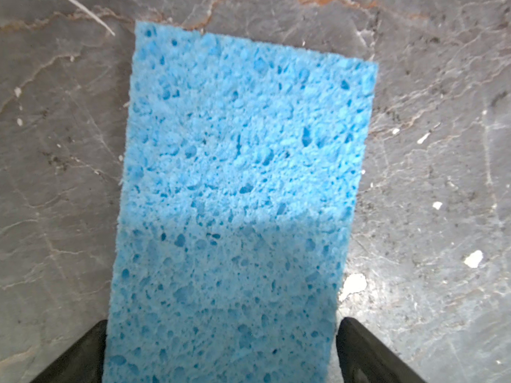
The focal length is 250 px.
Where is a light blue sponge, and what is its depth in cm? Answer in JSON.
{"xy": [249, 116], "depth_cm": 7.5}
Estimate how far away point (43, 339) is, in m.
0.095
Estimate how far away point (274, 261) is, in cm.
7.8
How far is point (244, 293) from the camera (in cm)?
7.8
